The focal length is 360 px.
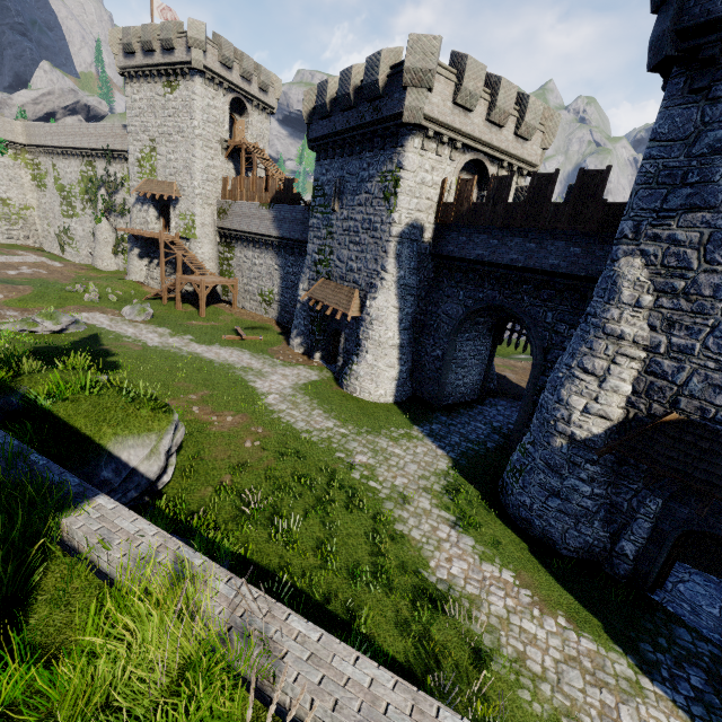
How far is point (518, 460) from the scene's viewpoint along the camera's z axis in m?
13.1

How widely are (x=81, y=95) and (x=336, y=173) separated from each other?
92.6 m

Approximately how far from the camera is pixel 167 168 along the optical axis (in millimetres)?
34875

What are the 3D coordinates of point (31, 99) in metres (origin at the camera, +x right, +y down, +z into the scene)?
(-67.07, -53.08, 73.38)

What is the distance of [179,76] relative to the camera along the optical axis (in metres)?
31.7

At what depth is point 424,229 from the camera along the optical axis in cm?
1934

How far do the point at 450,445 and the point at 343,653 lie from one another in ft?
47.9

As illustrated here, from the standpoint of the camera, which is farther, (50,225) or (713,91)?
(50,225)

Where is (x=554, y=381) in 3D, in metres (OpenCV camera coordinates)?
(6.36, 0.69, 11.86)

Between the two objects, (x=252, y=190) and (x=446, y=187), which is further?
(x=252, y=190)

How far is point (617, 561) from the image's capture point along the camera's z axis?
10867 millimetres

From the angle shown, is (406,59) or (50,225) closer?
(406,59)

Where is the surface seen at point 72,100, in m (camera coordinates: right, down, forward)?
(-61.38, -55.37, 76.88)

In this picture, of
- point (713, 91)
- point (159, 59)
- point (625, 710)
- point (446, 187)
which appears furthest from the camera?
point (159, 59)

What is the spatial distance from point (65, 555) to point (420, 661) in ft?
24.6

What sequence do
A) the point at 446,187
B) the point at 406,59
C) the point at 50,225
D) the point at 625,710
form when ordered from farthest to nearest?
the point at 50,225
the point at 446,187
the point at 406,59
the point at 625,710

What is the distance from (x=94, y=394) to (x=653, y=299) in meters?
15.4

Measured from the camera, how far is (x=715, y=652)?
29.7 ft

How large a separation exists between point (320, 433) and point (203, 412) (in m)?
5.57

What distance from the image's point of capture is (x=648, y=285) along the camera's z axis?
996 cm

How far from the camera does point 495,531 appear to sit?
12.0 meters

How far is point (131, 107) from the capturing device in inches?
1383

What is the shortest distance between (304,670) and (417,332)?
1947cm
